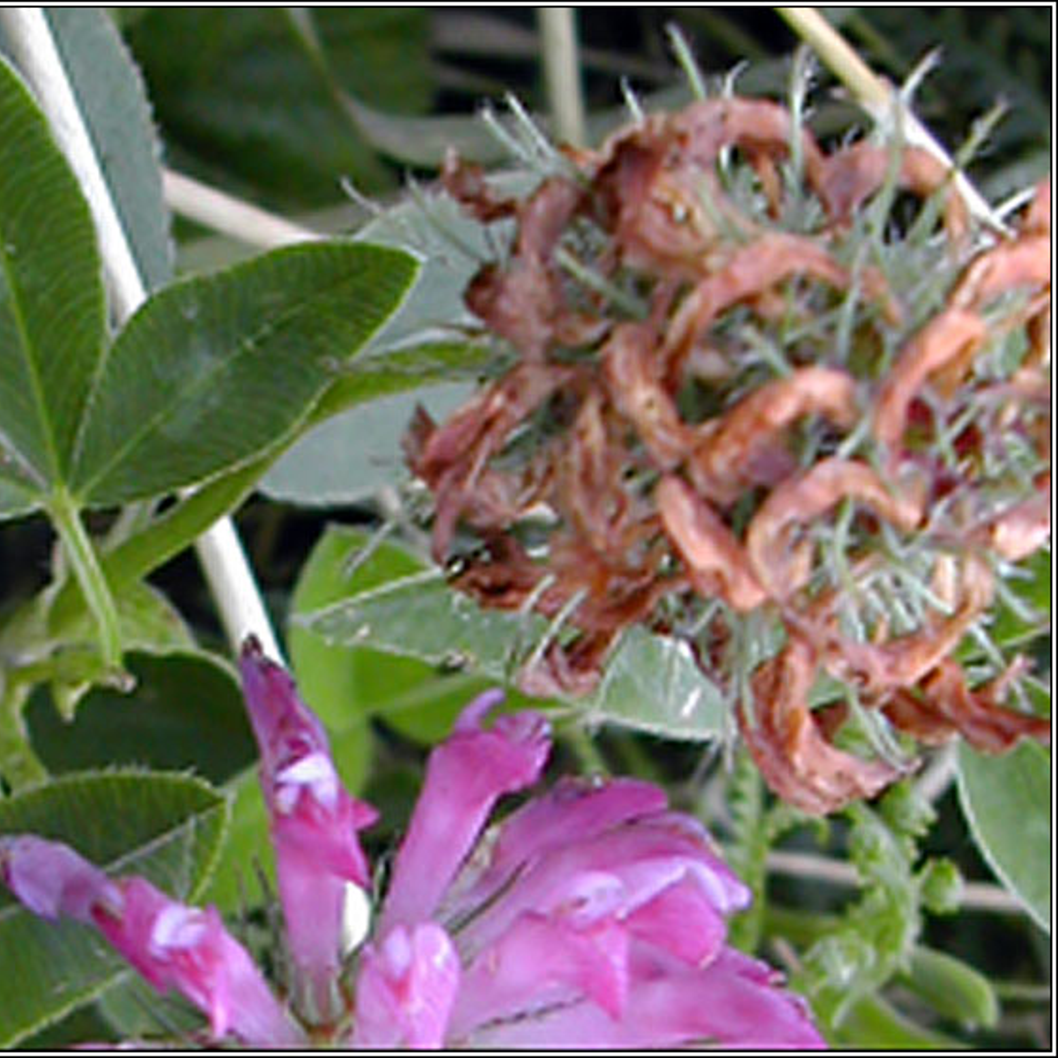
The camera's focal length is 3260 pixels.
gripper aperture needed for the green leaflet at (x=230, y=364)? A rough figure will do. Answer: 8 mm
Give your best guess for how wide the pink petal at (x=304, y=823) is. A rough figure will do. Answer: 4 mm
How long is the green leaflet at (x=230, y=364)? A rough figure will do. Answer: 16 mm
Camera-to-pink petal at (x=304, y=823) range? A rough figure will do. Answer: 129 mm
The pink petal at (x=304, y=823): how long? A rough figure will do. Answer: 15 mm
